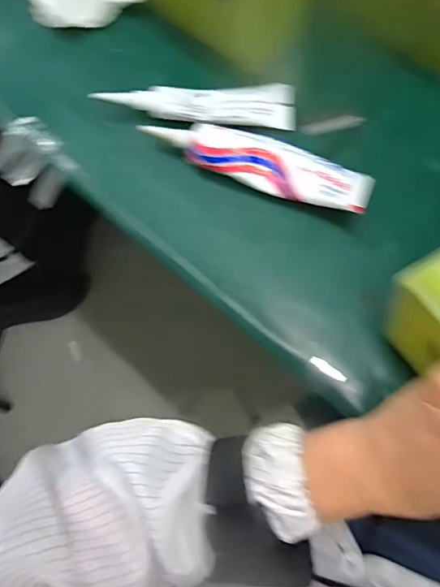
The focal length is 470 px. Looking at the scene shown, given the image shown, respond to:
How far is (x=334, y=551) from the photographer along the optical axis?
0.418 meters

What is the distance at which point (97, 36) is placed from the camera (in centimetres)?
43.2

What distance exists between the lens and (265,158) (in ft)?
1.124

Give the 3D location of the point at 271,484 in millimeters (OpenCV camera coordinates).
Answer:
(29, 102, 265)

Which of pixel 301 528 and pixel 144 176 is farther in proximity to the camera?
pixel 144 176

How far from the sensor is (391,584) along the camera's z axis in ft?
1.308

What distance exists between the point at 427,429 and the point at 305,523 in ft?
0.286

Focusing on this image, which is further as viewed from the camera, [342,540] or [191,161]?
[342,540]

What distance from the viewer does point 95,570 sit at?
0.844ft

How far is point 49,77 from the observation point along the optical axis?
1.404 ft

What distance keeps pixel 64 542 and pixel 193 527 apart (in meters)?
0.065

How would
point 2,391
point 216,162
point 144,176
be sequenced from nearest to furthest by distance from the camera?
point 216,162
point 144,176
point 2,391

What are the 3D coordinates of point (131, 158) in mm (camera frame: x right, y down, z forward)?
(-74, -116, 392)

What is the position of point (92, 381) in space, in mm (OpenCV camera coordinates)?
(-298, 200, 1166)

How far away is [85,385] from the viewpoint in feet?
3.810

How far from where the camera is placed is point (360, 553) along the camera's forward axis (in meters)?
0.415

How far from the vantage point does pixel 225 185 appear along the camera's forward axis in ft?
1.234

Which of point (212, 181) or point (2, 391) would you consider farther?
point (2, 391)

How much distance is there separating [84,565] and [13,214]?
45.9 cm

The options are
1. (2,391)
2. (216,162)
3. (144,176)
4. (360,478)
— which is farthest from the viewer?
(2,391)

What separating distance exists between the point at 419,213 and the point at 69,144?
11.58 inches

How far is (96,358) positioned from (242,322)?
892 millimetres
